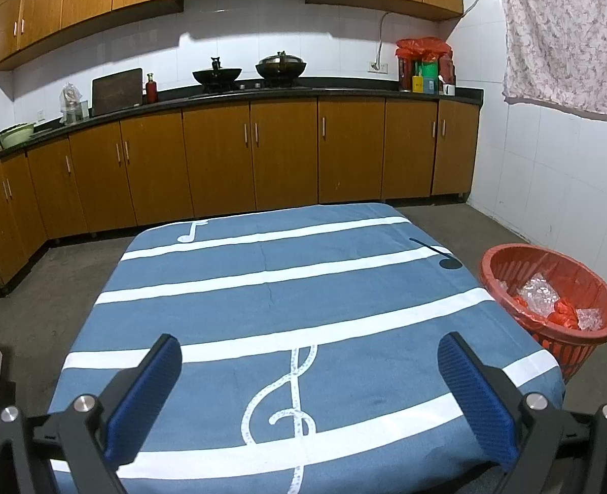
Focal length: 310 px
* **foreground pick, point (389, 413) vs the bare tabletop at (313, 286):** point (389, 413)
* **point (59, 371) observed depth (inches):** 32.1
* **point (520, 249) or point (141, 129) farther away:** point (141, 129)
